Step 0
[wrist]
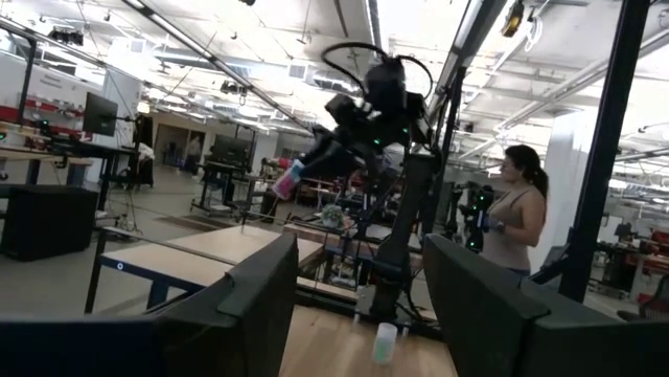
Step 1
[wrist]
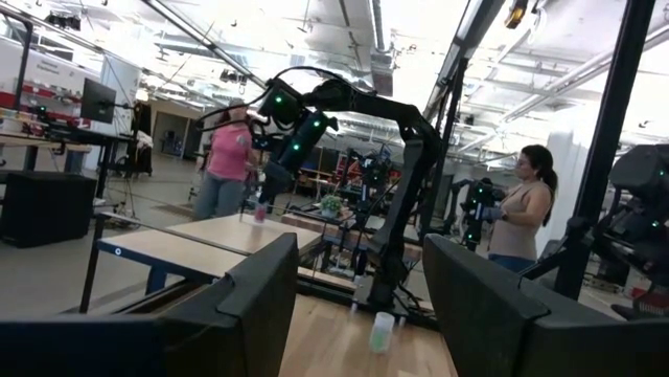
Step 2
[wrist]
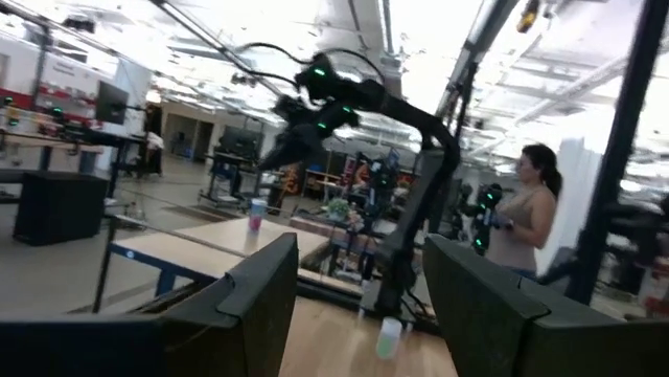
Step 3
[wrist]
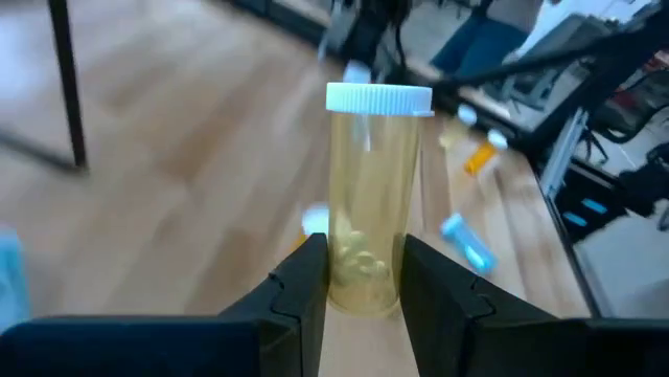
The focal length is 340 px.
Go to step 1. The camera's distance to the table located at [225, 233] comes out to 0.55 m.
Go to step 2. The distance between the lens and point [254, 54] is 4.83 m.
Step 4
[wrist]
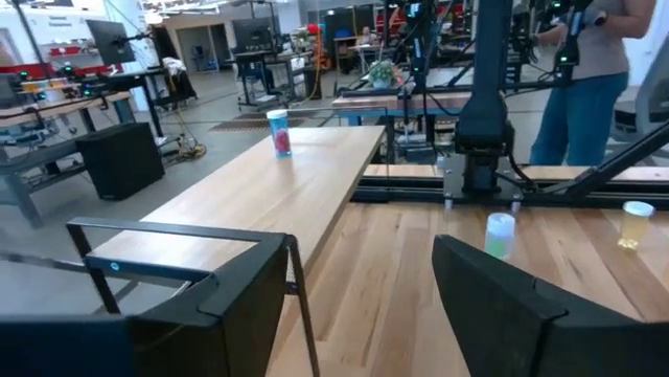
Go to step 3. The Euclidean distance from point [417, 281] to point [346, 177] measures 0.03 m.
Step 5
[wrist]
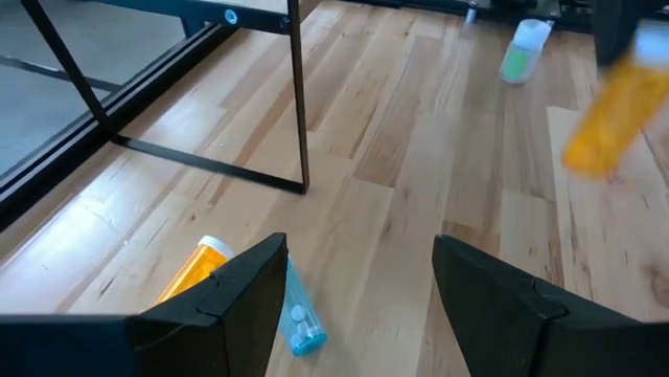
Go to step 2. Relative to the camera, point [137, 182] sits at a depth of 4.70 m.
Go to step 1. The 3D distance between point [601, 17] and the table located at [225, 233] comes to 3.64 m.
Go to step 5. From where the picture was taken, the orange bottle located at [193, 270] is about 0.22 m away.
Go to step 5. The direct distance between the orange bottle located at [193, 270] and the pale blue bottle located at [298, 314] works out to 0.08 m.
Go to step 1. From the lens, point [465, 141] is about 4.61 m away.
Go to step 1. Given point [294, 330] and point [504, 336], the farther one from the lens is point [294, 330].
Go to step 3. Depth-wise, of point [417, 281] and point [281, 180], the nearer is point [417, 281].
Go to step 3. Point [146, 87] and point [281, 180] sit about 0.16 m from each other.
